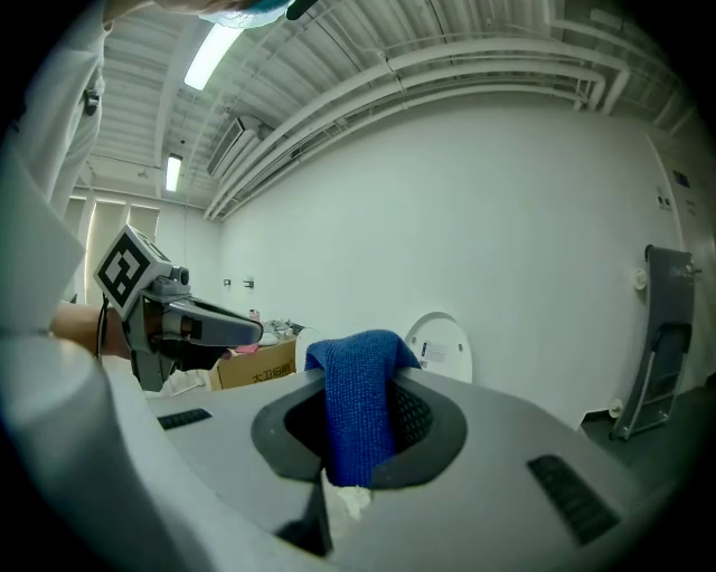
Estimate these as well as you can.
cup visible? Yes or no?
no
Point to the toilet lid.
(442,350)
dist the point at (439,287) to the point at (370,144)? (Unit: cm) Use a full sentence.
The distance separating the point at (439,287) and the point at (370,144) is roughly 141.3 centimeters.
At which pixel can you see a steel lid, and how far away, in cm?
I don't see any steel lid in this image.
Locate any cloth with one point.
(358,415)
